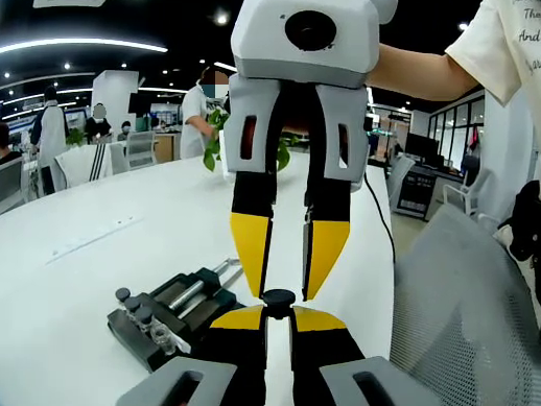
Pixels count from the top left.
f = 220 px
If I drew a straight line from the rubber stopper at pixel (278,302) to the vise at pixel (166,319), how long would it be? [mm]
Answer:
154 mm.
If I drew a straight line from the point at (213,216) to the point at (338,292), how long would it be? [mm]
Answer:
363 mm.
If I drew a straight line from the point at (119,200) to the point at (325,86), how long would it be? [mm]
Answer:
725 mm.
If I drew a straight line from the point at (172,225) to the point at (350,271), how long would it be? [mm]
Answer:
399 mm.
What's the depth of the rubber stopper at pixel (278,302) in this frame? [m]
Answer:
0.115 m.
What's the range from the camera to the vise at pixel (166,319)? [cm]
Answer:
19.2 cm.
